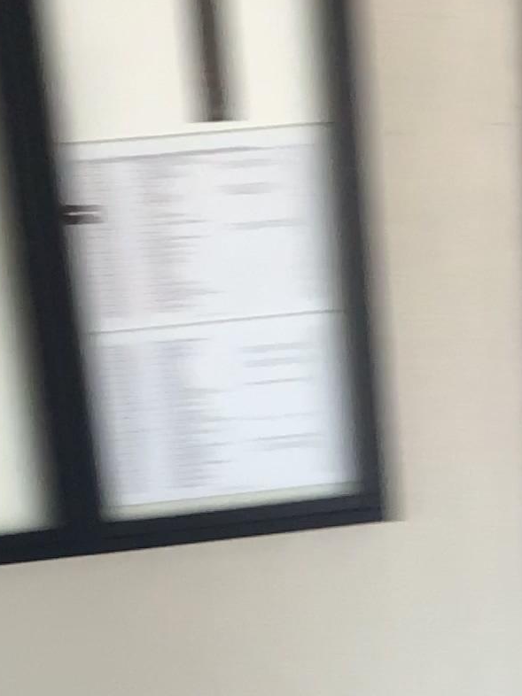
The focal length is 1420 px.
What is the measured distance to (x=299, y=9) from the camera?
92.2 inches

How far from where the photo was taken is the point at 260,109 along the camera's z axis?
7.81 feet

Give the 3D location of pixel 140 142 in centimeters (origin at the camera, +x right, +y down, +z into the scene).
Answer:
(-19, -33, 235)

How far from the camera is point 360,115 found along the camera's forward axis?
2.39 m

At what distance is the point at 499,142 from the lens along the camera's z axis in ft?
7.87

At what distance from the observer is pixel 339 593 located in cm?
251

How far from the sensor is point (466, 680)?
2544 mm

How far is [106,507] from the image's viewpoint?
8.04 feet

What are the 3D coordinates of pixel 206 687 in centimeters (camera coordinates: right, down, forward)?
(-10, 61, 251)

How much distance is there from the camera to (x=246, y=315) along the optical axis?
7.95 ft

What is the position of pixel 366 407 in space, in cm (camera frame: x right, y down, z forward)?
(18, 10, 246)

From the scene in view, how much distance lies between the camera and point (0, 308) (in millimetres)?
2369
